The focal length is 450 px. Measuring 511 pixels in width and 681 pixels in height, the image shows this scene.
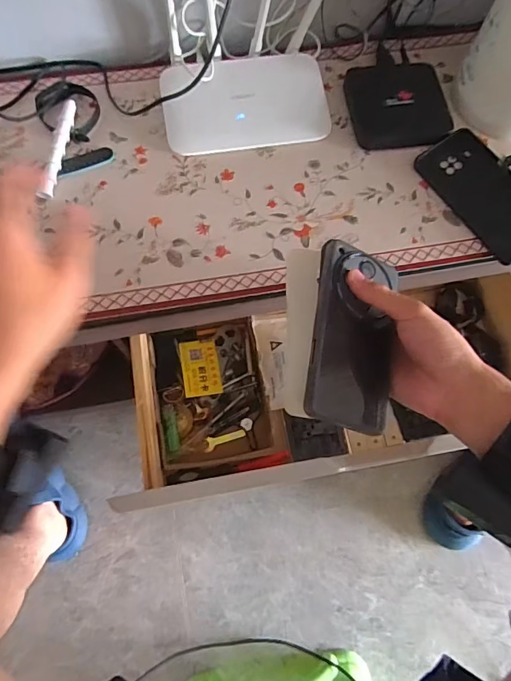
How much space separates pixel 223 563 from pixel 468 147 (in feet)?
2.41

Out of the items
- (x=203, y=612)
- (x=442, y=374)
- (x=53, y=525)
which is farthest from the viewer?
(x=203, y=612)

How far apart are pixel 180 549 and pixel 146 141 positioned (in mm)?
649

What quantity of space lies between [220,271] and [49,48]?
1.190ft

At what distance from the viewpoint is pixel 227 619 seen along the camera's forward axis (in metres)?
0.75

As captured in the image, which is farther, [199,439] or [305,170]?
[199,439]

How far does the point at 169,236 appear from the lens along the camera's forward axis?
50.3 centimetres

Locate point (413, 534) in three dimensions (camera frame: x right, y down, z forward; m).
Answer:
(0.281, 0.346, 0.804)

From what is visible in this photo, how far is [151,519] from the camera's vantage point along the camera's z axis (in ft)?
2.60

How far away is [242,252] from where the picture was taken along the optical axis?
499mm

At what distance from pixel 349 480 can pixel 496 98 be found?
62.1 cm

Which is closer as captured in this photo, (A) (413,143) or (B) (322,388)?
(B) (322,388)

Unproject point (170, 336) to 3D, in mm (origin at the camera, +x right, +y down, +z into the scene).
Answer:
(-131, -6, 698)

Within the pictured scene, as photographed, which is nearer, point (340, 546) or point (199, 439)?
point (199, 439)

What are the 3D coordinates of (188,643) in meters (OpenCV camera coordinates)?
(-0.109, 0.493, 0.734)

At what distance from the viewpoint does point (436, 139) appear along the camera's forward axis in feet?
1.79

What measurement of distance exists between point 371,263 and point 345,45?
0.38 meters

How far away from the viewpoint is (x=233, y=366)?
0.69 metres

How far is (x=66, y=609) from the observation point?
0.75m

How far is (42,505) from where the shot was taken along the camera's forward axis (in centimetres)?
69.0

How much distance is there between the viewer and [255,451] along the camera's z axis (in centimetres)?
65.9

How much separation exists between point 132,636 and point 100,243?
639mm

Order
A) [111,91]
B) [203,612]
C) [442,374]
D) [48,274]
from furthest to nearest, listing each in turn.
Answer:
[203,612] > [111,91] > [442,374] > [48,274]
